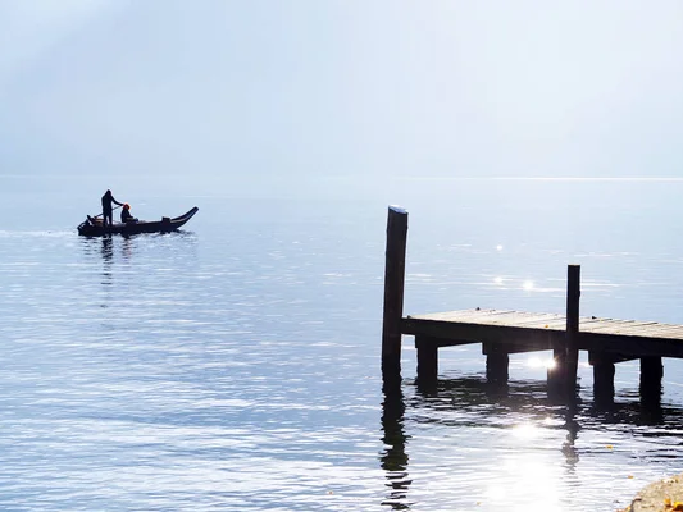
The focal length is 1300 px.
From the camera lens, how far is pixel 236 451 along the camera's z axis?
21764 mm

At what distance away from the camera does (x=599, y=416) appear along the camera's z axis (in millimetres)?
24896

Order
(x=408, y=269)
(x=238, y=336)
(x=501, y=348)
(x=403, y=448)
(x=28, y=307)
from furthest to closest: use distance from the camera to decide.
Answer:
(x=408, y=269) → (x=28, y=307) → (x=238, y=336) → (x=501, y=348) → (x=403, y=448)

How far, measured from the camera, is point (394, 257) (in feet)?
91.0

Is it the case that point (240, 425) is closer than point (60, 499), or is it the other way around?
point (60, 499)

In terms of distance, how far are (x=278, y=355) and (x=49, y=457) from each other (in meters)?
12.5

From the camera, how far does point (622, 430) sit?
2363 centimetres

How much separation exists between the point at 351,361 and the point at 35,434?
1077cm

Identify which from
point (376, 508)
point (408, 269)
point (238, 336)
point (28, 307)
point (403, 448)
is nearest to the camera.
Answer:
point (376, 508)

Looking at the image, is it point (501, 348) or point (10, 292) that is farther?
point (10, 292)

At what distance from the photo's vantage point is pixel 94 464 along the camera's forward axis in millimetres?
20819

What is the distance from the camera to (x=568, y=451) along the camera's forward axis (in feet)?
72.2

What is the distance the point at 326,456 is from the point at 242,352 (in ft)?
40.5

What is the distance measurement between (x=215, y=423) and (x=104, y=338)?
12601mm

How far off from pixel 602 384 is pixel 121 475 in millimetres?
10782

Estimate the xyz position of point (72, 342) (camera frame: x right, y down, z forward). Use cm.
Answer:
(-731, 235, 3511)

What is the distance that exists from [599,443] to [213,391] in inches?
347

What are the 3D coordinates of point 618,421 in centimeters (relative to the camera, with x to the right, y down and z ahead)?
(521, 312, 2445)

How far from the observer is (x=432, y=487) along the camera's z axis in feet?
64.2

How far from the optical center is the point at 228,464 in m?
20.9

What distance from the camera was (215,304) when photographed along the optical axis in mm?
46393

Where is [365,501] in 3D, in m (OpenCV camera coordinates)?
(0.35, 3.56, 18.80)
